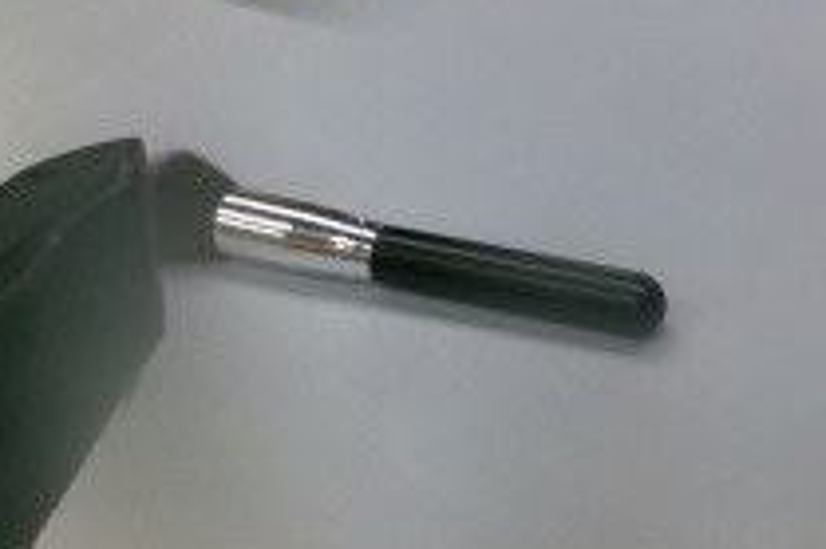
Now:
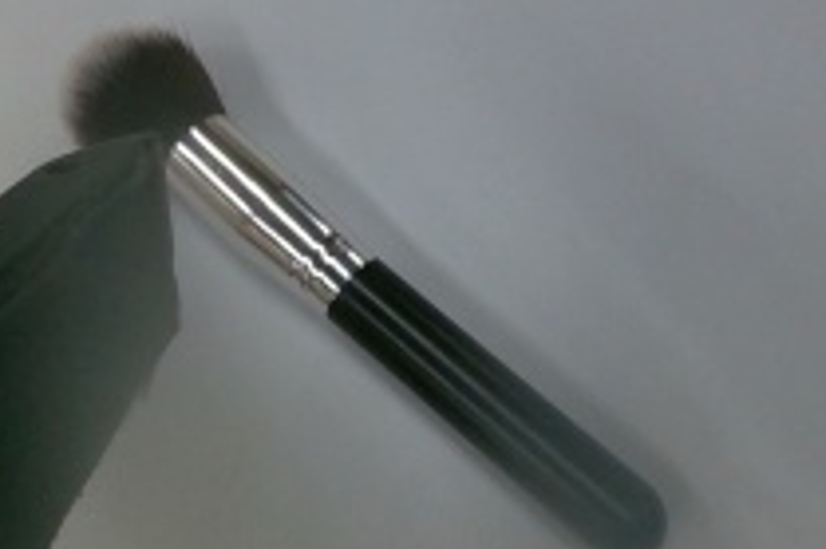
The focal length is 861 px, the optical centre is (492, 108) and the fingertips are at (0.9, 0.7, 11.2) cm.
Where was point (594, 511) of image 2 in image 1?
[608, 297]
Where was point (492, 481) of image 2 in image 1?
[516, 332]
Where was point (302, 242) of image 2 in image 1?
[335, 229]
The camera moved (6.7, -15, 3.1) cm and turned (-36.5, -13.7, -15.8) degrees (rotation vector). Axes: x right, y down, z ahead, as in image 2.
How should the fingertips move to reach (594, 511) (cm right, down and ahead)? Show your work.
Match in image 1: (608, 297)
Lens distortion: small
Corrected for the turn = (608, 297) rotated by (36.5, 13.7, 15.8) degrees = (866, -216)
Disparity in y = -216 - 511 = -727 px
Pixels from centre = -216 - 108 = -324 px
Depth = (focal length * move down - pixels from centre * move ahead) / disparity = (861 * (-15) - (-324) * 3.1) / (-727) = (-12915 - (-1004.4)) / (-727) = -11910.6 / (-727) = 16.4 cm
Right of the camera = (x - centre x) * depth / focal length = (594 - 492) * 16.4 / 861 = 1.9 cm
Down from the camera = (y - centre y) * depth / focal length = (511 - 108) * 16.4 / 861 = 7.7 cm
From the fingertips = (right, down, depth) - fingertips = (1.9, 7.7, 16.4) - (0.9, 0.7, 11.2) = (1.0, 7.0, 5.2) cm
Between the fingers? no
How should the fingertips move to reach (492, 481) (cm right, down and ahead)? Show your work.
Match in image 1: (516, 332)
Lens distortion: small
Corrected for the turn = (516, 332) rotated by (36.5, 13.7, 15.8) degrees = (752, -206)
Disparity in y = -206 - 481 = -687 px
Pixels from centre = -206 - 108 = -314 px
Depth = (focal length * move down - pixels from centre * move ahead) / disparity = (861 * (-15) - (-314) * 3.1) / (-687) = (-12915 - (-973.4)) / (-687) = -11941.6 / (-687) = 17.4 cm
Right of the camera = (x - centre x) * depth / focal length = (492 - 492) * 17.4 / 861 = 0.0 cm
Down from the camera = (y - centre y) * depth / focal length = (481 - 108) * 17.4 / 861 = 7.5 cm
From the fingertips = (right, down, depth) - fingertips = (0.0, 7.5, 17.4) - (0.9, 0.7, 11.2) = (-0.9, 6.8, 6.2) cm
Between the fingers? no
